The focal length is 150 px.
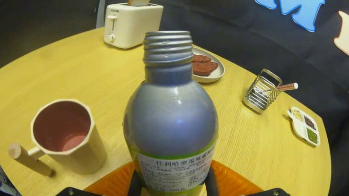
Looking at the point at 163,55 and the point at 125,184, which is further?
the point at 125,184

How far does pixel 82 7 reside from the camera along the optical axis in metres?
0.68

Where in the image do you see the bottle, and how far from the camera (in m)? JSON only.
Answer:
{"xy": [171, 122], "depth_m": 0.073}

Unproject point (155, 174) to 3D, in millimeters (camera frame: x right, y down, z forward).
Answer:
(-12, 55, 86)

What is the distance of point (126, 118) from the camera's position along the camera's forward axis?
85 millimetres

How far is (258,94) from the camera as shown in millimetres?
365

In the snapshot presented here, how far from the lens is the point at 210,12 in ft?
1.89

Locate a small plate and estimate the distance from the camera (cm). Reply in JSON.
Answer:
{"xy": [217, 72], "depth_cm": 44.5}

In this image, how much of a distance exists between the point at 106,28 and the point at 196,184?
517 millimetres

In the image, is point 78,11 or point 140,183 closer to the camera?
point 140,183

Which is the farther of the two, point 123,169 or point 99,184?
point 123,169

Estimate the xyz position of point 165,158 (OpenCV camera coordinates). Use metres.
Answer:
(-0.005, 0.036, 0.076)

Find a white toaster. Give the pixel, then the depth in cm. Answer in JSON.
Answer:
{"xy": [131, 24], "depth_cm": 40.0}

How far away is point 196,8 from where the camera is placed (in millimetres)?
593

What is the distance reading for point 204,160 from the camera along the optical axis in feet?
0.29

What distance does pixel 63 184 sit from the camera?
6.05 inches

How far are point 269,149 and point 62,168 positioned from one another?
15.72 inches

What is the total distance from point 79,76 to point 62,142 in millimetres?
232

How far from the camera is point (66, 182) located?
159mm

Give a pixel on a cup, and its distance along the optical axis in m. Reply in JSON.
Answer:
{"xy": [68, 135], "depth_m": 0.189}

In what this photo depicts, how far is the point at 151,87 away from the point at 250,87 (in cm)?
37.4

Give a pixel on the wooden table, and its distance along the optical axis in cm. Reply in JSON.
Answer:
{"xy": [83, 72], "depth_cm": 35.8}

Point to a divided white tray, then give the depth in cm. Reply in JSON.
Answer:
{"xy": [304, 126], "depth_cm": 33.7}
